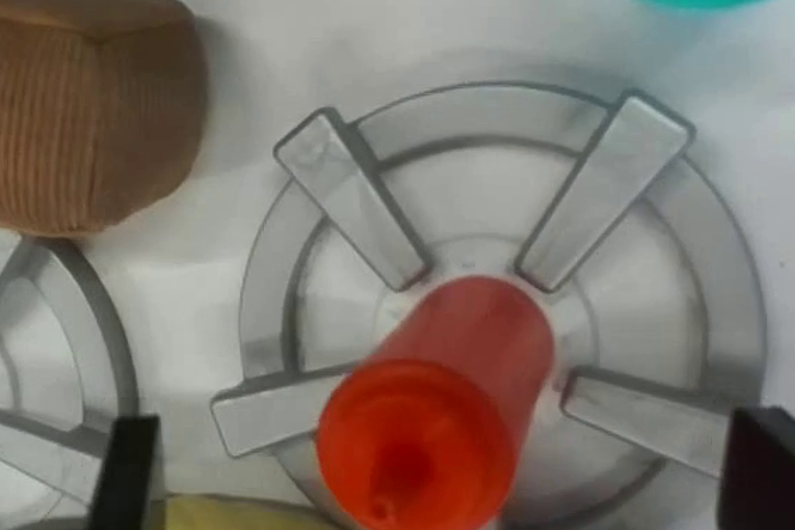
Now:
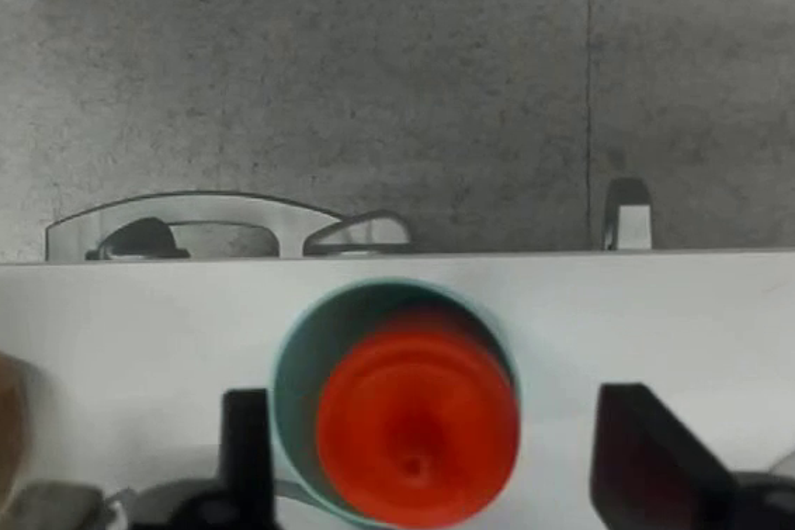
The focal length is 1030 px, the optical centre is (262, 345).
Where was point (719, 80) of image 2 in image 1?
out of view
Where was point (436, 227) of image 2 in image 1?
out of view
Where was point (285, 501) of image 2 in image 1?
[500, 93]
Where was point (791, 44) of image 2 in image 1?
out of view
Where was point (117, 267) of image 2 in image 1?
out of view
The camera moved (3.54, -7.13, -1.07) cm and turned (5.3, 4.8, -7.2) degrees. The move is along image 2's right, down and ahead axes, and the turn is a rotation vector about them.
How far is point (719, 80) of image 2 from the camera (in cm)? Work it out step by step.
In image 1: out of view, so can't triangulate
Estimated depth ≈ 62.7 cm
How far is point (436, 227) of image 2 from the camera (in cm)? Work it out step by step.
In image 1: out of view, so can't triangulate
Estimated depth ≈ 69.8 cm
